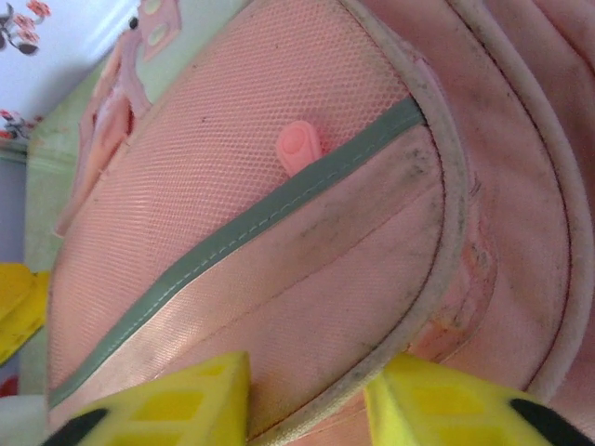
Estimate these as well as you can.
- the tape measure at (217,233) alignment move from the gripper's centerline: not in the image
